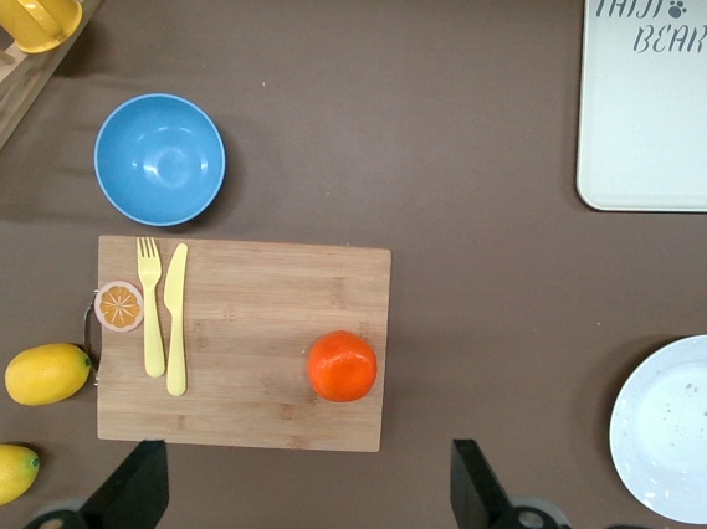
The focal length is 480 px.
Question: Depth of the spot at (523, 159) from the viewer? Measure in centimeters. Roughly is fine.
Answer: ~56 cm

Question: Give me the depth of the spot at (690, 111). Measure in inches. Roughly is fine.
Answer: ~22 in

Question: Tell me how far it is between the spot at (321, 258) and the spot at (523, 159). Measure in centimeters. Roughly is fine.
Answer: ~26 cm

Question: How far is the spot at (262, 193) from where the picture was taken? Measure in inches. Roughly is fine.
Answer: ~22 in

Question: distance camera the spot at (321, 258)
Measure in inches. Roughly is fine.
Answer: ~21 in

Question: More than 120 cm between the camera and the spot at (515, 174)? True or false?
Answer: false

